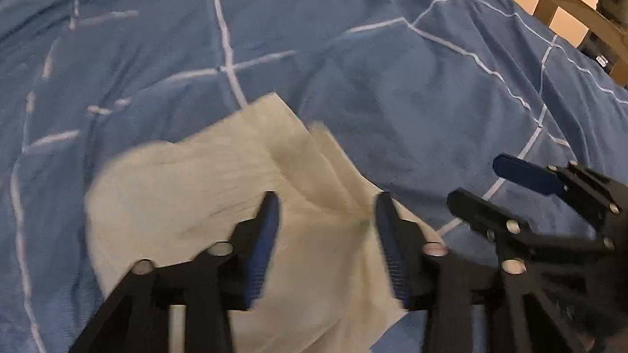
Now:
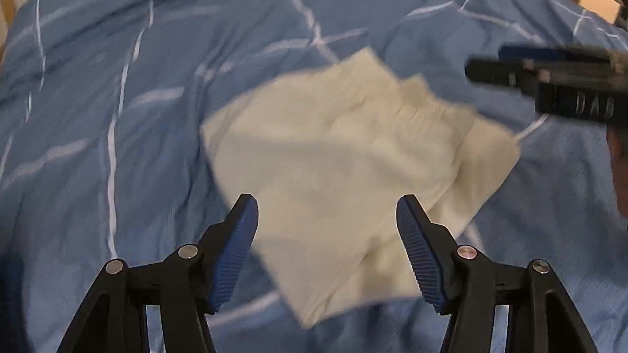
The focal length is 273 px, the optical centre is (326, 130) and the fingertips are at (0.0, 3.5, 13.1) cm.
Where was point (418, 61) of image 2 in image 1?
[345, 101]
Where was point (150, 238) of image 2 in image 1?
[53, 312]
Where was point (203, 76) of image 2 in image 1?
[97, 117]
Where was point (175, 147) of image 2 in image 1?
[66, 212]
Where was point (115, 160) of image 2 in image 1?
[21, 212]
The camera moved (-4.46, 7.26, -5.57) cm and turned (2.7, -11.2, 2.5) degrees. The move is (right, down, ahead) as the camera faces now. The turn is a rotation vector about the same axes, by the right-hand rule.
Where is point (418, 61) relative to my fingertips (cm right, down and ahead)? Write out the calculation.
Same point in image 1: (345, 101)
Lens distortion: too large to triangulate
Depth by eye ≈ 33.1 cm
Right of the camera ≈ 11.9 cm
Down from the camera ≈ -8.9 cm
From the fingertips = (right, down, depth) - fingertips = (11.9, -8.9, 33.1) - (0.0, 3.5, 13.1) = (11.9, -12.4, 20.0) cm
Would the fingertips close on that exact spot? no
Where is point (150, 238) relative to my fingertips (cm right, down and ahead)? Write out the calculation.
Same point in image 1: (53, 312)
Lens distortion: too large to triangulate
Depth by eye ≈ 18.0 cm
Right of the camera ≈ -14.8 cm
Down from the camera ≈ 9.1 cm
From the fingertips = (right, down, depth) - fingertips = (-14.8, 9.1, 18.0) - (0.0, 3.5, 13.1) = (-14.8, 5.6, 4.9) cm
Would the fingertips close on that exact spot? no
